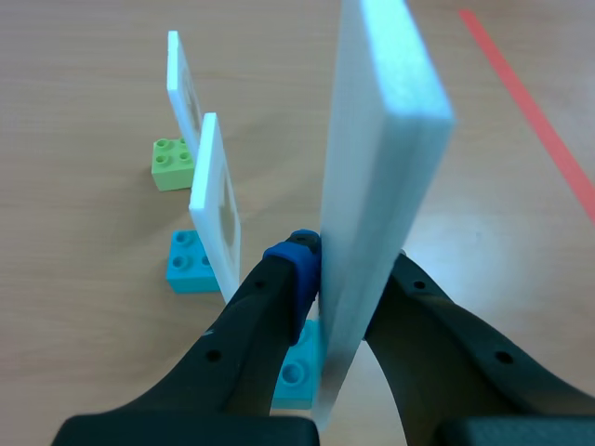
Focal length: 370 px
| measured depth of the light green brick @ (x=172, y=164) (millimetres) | 239 |
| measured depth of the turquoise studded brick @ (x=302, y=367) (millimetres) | 154 |
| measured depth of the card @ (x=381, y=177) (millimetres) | 52 |
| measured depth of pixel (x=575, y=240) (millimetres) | 243 |
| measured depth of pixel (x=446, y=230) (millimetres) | 243 |
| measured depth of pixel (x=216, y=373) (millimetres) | 64 |
